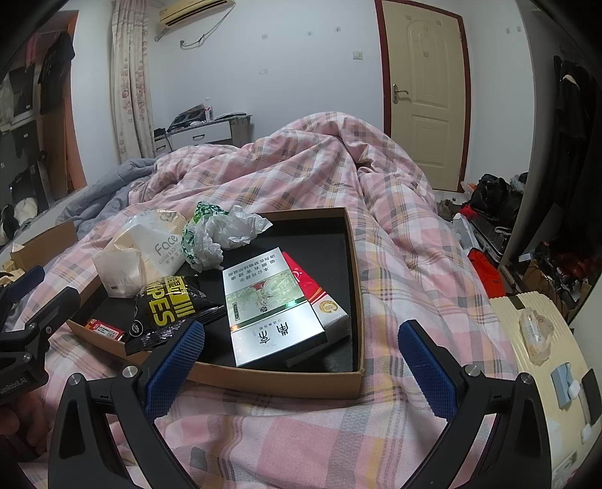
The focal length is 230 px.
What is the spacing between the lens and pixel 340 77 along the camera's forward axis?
4.603ft

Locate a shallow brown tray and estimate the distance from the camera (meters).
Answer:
(263, 382), 0.107 meters

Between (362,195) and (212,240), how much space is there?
1.197ft

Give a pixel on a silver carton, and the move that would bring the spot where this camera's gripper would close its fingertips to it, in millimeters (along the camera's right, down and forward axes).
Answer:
[271, 297], offset (-18, -12, 12)

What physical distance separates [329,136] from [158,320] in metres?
0.550

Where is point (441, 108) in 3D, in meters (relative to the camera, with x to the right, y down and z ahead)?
(1.203, -1.254, 1.370)

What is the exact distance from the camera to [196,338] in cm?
9.5

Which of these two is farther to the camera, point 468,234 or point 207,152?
point 468,234

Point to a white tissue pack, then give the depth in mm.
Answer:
[139,252], 205 mm

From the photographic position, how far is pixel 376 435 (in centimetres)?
8.0

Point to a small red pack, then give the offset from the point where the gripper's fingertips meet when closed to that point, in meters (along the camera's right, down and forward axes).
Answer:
(105,329), offset (-0.183, 0.031, 0.027)

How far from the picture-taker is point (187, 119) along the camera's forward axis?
61.30 inches

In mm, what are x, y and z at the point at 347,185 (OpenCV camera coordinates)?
(107, -159, 484)

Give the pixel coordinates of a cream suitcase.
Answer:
(549, 364)

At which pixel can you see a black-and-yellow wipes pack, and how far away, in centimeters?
(166, 309), 13.2 centimeters

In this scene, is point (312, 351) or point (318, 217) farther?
point (318, 217)

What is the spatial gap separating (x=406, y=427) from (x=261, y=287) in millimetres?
120

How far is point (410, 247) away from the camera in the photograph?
304 millimetres

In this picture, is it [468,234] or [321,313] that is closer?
[321,313]

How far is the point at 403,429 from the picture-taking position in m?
0.080

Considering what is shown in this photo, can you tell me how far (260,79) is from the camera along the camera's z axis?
1472 millimetres

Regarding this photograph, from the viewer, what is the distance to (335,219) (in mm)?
266

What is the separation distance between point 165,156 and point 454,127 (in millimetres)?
2124
